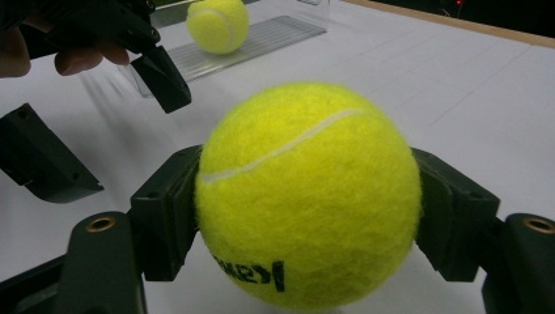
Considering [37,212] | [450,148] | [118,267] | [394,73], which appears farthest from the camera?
[394,73]

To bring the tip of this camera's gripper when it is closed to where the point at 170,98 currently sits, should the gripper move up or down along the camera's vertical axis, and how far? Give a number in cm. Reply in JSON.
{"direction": "up", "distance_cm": 4.6}

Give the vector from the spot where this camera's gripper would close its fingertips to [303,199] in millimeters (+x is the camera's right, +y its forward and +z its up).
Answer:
(-4, -64, -1)

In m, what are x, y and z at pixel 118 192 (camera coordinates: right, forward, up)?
(-0.101, 0.180, -0.023)

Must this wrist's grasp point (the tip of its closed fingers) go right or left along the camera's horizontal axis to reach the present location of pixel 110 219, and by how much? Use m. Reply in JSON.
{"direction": "left", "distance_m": 0.046}

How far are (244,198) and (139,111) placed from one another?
23.3 centimetres

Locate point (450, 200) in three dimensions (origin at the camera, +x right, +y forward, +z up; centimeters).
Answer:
(4.2, 6.8, -1.1)

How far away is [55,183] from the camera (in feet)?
0.334

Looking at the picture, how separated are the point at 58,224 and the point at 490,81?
0.356 m

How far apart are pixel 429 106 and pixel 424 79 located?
5.0 centimetres

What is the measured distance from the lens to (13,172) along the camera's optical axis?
9.8 cm

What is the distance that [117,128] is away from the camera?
0.759 feet

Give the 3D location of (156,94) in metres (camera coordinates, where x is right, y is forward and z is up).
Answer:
(-0.082, 0.192, 0.042)

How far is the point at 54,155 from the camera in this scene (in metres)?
0.100

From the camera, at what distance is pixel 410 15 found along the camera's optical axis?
441mm

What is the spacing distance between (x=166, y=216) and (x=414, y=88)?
0.257 metres

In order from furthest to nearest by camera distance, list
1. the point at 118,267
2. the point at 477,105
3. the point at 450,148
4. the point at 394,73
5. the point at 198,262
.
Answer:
the point at 394,73 > the point at 477,105 > the point at 450,148 > the point at 198,262 > the point at 118,267

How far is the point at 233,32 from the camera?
11.37 inches

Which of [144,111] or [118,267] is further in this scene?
[144,111]

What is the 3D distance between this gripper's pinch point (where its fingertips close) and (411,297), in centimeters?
7.7

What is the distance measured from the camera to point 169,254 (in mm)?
66

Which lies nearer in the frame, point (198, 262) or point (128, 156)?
point (198, 262)

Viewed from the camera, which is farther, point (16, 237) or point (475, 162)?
point (475, 162)

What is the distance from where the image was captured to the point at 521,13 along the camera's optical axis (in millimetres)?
1233

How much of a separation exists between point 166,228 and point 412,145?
0.183m

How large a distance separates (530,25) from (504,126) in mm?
1461

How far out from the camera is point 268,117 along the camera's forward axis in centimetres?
5.5
